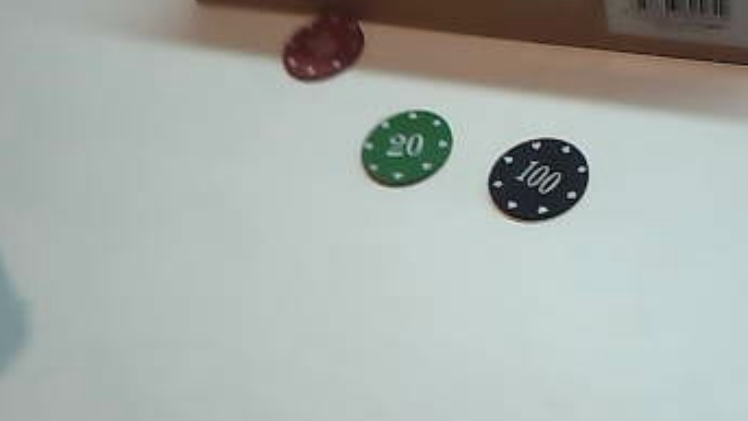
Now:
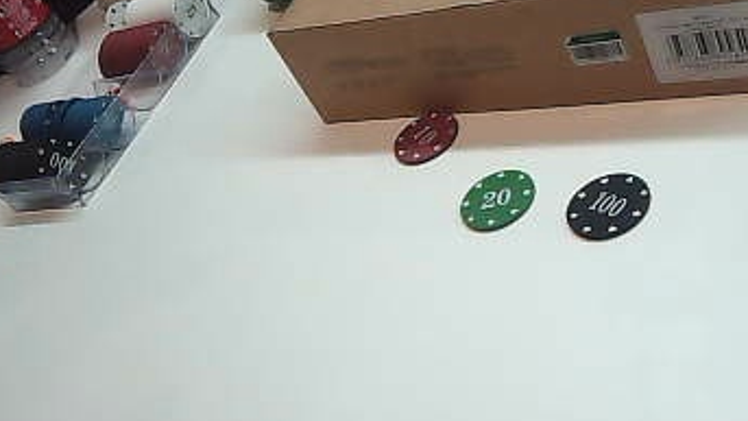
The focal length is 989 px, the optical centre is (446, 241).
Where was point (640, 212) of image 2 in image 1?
[575, 194]
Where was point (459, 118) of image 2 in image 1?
[364, 29]
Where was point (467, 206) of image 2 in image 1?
[370, 149]
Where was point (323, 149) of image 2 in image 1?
[194, 37]
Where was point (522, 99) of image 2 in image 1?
[444, 19]
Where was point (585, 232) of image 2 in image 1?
[510, 208]
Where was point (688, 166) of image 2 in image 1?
[636, 143]
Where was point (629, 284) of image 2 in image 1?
[557, 285]
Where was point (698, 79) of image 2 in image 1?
[657, 36]
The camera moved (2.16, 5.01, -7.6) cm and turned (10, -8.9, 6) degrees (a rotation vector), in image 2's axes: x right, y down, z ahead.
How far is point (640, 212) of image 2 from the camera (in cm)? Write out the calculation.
Same point in image 1: (575, 194)
Lens distortion: small
With the camera's turn undone = (575, 194) rotated by (-10, 8.9, -6) degrees = (740, 347)
Parallax in y = 347 - 212 = 135 px
Pixels from centre = 347 - 241 = 106 px
Depth = (focal length * move down - pixels from centre * move ahead) / parallax = (989 * 5.01 - 106 * (-7.6)) / 135 = (4954.89 - (-805.6)) / 135 = 5760.49 / 135 = 42.7 cm
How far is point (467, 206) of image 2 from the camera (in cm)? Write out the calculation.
Same point in image 1: (370, 149)
Lens distortion: small
With the camera's turn undone = (370, 149) rotated by (-10, 8.9, -6) degrees = (524, 322)
Parallax in y = 322 - 206 = 116 px
Pixels from centre = 322 - 241 = 81 px
Depth = (focal length * move down - pixels from centre * move ahead) / parallax = (989 * 5.01 - 81 * (-7.6)) / 116 = (4954.89 - (-615.6)) / 116 = 5570.49 / 116 = 48.0 cm
